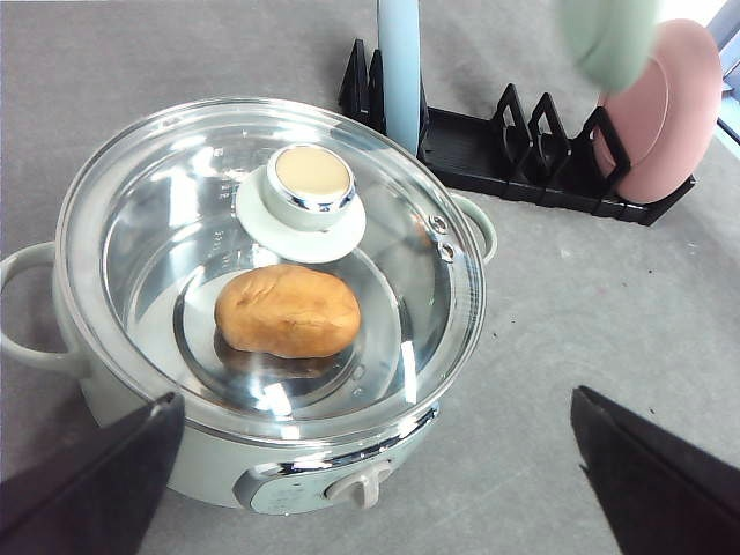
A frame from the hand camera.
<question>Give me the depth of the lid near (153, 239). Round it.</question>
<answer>Maybe 34 cm.</answer>
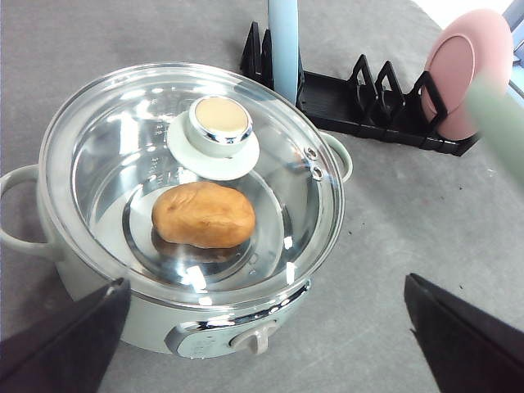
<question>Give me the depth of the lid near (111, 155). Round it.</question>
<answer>Maybe 34 cm.</answer>
